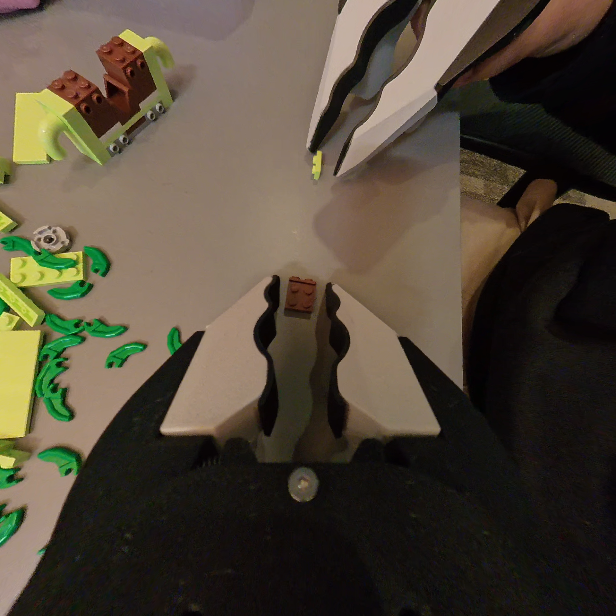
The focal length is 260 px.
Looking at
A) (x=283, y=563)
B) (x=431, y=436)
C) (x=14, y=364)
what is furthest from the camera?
(x=14, y=364)

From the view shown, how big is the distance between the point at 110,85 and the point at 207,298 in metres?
0.13

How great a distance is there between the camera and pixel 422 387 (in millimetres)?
75

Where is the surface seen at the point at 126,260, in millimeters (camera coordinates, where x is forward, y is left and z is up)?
(145, 102, 26)

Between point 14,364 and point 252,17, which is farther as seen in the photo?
point 252,17

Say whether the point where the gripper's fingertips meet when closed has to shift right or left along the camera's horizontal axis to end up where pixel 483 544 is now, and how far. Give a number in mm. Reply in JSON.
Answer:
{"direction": "right", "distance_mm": 29}

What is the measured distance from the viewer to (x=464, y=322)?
196 millimetres

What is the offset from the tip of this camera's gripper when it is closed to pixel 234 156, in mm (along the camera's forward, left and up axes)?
(18, 49, 86)

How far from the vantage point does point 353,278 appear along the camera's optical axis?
16.3cm

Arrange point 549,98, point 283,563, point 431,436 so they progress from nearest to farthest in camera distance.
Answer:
point 283,563 < point 431,436 < point 549,98

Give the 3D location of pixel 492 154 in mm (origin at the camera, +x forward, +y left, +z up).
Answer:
(253, -181, 150)

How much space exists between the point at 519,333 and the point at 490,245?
12.3 cm

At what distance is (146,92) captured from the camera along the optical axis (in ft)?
0.50

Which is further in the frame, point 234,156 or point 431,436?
point 234,156

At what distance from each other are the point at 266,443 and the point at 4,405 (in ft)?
0.39

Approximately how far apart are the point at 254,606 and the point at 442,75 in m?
0.19

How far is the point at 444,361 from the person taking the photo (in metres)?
0.16

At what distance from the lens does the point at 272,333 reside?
3.98 inches

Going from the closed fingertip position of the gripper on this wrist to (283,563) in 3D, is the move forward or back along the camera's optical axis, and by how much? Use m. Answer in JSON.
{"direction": "back", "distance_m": 0.112}

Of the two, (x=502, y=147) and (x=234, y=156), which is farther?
(x=502, y=147)

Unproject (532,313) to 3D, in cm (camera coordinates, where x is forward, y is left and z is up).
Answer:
(14.2, -12.3, -0.3)

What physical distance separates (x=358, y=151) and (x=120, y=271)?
15.3 cm

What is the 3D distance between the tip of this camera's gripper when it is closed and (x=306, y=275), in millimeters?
9

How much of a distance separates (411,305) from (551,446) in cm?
9.5

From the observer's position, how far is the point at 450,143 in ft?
0.66

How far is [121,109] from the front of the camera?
147 mm

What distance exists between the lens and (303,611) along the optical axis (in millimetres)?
37
